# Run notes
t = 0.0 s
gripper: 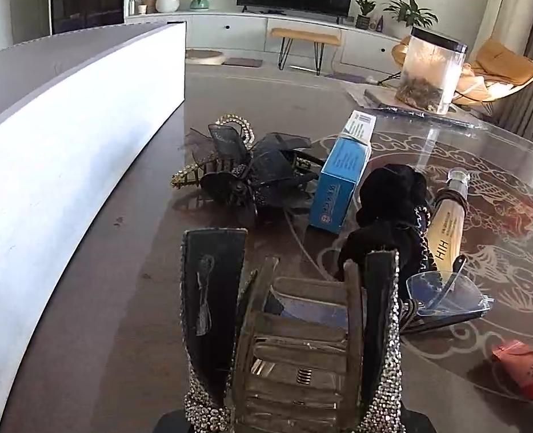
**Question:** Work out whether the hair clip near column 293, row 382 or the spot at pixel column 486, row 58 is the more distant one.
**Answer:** The spot at pixel column 486, row 58.

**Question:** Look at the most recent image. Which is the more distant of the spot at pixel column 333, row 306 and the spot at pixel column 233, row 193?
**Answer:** The spot at pixel column 233, row 193.

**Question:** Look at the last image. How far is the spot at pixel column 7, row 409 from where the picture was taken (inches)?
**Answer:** 4.5 inches.

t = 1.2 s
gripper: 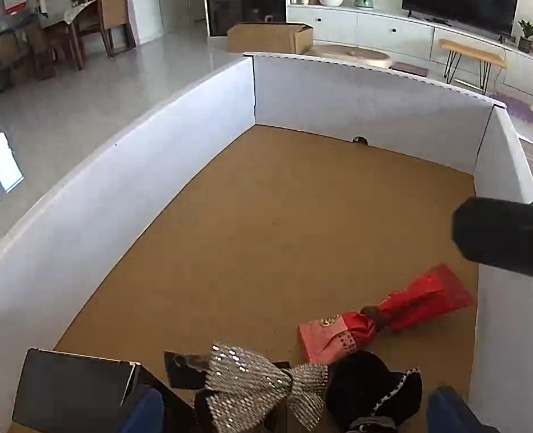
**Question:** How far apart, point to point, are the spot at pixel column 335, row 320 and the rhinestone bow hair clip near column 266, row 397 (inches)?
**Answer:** 3.1 inches.

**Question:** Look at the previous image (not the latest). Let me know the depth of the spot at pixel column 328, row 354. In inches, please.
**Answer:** 3.1 inches.

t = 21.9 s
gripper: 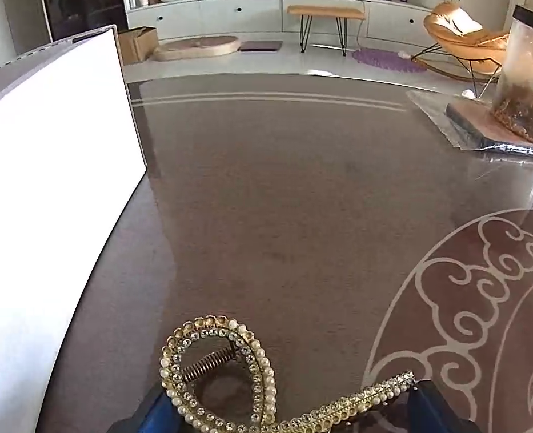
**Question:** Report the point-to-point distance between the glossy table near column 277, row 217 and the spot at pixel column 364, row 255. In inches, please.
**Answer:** 2.1 inches.

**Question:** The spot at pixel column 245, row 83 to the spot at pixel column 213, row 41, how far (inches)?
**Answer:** 92.5 inches.

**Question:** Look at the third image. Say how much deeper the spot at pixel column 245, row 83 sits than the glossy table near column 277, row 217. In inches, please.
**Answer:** 6.4 inches.

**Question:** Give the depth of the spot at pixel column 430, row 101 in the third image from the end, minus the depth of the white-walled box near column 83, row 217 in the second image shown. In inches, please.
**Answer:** 8.7 inches.

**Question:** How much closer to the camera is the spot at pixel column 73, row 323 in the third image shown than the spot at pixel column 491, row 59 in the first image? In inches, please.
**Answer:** 69.1 inches.

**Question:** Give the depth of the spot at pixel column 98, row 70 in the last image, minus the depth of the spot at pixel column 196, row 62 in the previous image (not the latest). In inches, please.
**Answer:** -104.5 inches.

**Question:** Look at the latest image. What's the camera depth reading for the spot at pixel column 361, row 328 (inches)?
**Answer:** 5.6 inches.

